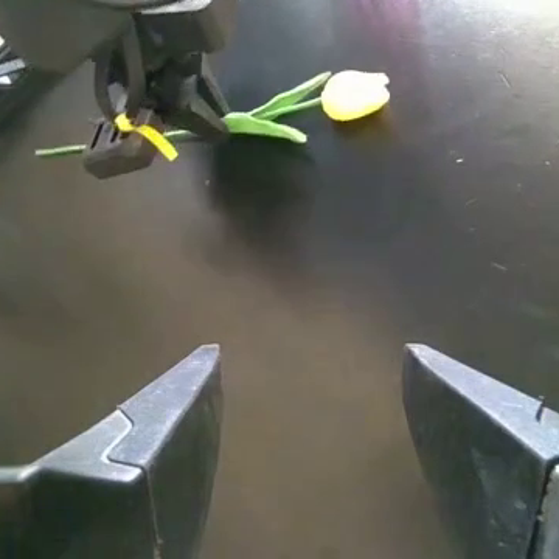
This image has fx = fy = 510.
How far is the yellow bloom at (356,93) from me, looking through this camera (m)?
Maybe 0.368 metres.
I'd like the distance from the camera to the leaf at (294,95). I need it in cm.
The depth is 40.1 centimetres.
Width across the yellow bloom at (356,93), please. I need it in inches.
1.9 inches or so.
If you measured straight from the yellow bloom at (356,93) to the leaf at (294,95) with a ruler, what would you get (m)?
Around 0.056 metres, point to point.
